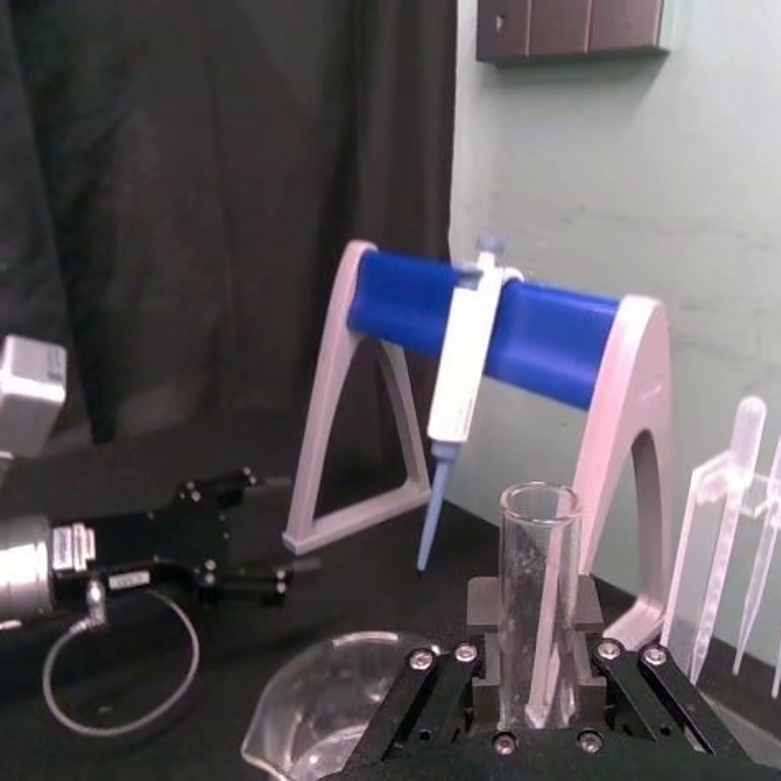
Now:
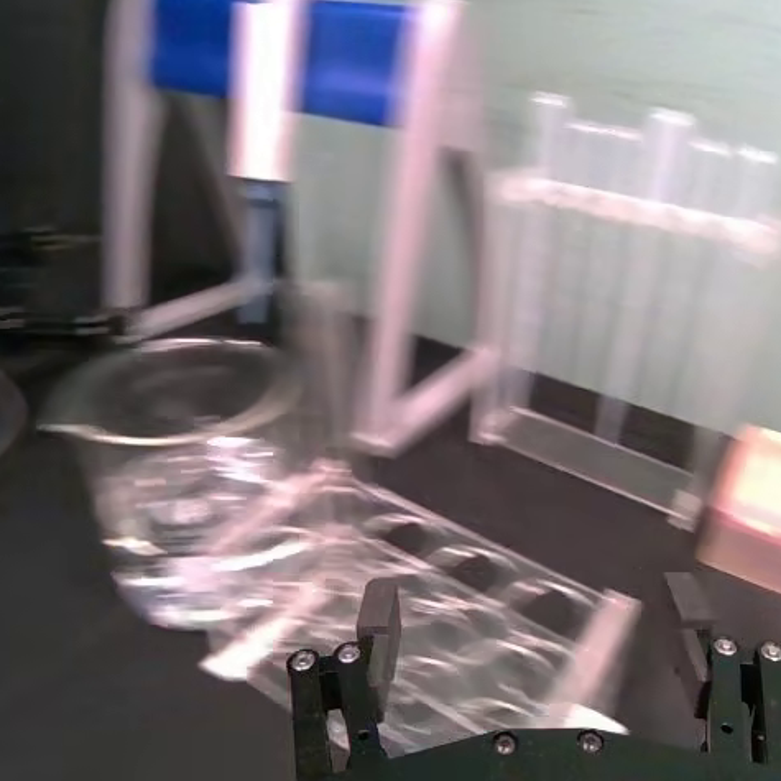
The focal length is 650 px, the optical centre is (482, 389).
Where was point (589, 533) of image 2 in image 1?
out of view
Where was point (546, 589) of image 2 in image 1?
out of view
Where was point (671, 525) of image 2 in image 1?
out of view
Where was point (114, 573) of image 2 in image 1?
out of view
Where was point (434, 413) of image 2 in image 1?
hidden
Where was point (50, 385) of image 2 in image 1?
[226, 602]
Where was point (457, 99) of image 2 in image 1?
[649, 386]
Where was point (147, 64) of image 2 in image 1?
[353, 312]
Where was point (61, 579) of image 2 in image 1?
out of view
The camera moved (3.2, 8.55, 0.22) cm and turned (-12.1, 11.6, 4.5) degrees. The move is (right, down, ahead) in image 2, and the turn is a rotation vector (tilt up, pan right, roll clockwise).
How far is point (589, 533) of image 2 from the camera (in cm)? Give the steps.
Same point in image 1: out of view, so can't triangulate
Depth ≈ 39.3 cm
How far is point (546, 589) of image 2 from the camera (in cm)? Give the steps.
Same point in image 1: out of view, so can't triangulate
Depth ≈ 35.2 cm
